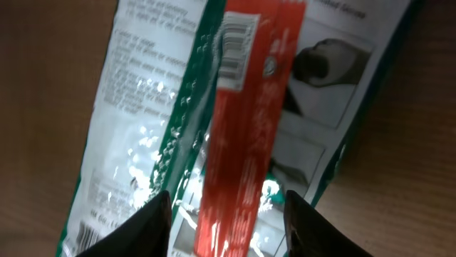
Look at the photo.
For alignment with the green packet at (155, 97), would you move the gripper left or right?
Left.

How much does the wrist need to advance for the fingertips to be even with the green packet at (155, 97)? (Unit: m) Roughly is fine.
About 0.04 m.

